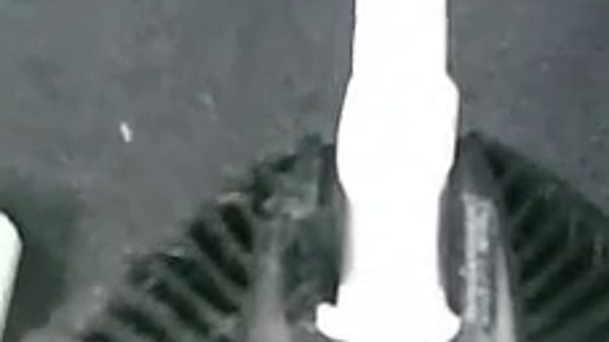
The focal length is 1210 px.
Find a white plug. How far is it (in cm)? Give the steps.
Position in the image: (391, 113)
Endpoints: (337, 162), (452, 162)
Apparent size = 452 - 337 = 115 px
Physical size ≈ 1.2 cm
Distance = focal length × physical size / apparent size = 1210 × 1.2 / 115 = 12.6 cm
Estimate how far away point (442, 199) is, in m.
0.13
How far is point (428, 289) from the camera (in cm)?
12.9
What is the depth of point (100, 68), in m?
0.18
